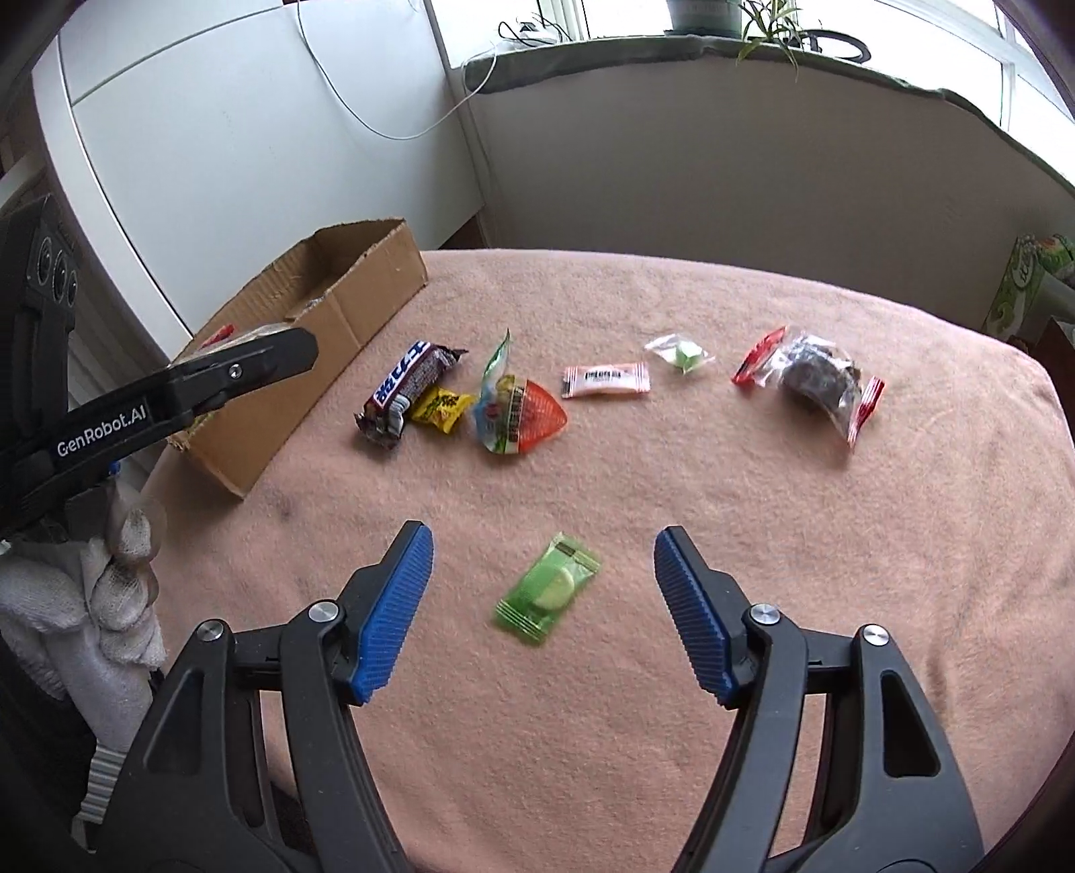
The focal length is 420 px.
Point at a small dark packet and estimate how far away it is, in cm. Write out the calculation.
Pixel: (427, 362)
Edges: (369, 439), (439, 346)
Size in the image = sqrt((439 - 369)^2 + (439 - 346)^2) = 116 px
Real size: about 7.2 cm
Distance = focal length * real size / size in the image = 420 * 7.2 / 116 = 26.1 cm
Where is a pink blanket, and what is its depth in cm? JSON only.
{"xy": [576, 753], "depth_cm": 11.9}
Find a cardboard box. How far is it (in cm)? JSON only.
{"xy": [345, 280], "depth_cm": 26.2}
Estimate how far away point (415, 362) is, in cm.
24.6
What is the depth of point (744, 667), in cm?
6.1
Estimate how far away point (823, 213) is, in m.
0.508
